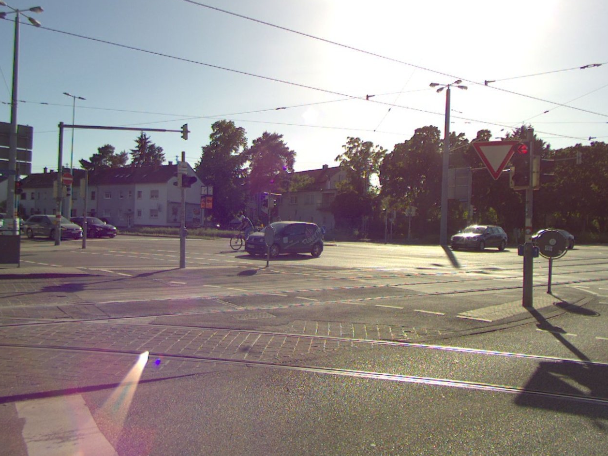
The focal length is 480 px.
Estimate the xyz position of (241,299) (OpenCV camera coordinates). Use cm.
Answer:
(-121, 131, 902)

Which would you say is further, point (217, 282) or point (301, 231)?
point (301, 231)

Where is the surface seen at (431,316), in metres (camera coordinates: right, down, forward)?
(2.05, 1.39, 8.12)

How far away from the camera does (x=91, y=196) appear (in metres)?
75.3

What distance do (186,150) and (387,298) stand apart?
773 centimetres

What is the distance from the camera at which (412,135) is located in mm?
61803

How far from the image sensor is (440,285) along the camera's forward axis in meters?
12.5

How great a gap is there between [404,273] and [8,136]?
22.0 metres

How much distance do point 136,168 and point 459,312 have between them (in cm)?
7211

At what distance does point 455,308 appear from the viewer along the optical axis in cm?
894

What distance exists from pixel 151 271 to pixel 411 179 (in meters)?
49.9

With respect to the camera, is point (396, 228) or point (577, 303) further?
point (396, 228)

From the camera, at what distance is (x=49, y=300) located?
7.88 m

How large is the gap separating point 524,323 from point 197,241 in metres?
22.0

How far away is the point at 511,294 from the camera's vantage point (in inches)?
442

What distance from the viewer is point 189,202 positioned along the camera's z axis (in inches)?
2815

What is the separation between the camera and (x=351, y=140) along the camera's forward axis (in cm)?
6734

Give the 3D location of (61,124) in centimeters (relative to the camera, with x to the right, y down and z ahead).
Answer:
(-1231, -508, 2285)

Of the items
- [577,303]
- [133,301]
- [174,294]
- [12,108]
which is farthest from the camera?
[12,108]

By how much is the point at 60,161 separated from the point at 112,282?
51.1 ft

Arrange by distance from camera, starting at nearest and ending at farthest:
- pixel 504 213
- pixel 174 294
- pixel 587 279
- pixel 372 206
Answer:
pixel 174 294 → pixel 587 279 → pixel 372 206 → pixel 504 213

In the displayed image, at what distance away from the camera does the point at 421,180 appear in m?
62.4

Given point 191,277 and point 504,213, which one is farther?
point 504,213
